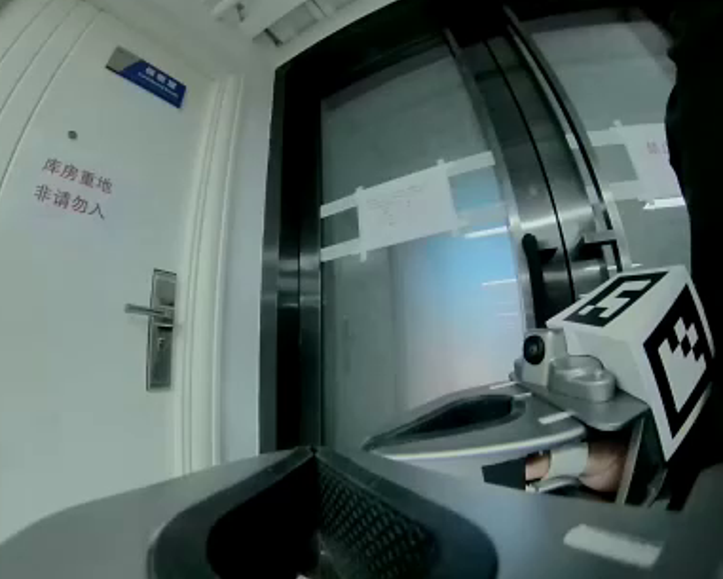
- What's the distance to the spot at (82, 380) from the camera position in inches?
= 17.0
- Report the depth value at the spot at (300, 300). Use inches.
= 41.8
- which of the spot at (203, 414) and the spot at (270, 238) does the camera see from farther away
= spot at (270, 238)
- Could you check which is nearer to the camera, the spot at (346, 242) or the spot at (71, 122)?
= spot at (71, 122)
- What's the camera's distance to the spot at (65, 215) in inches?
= 17.8
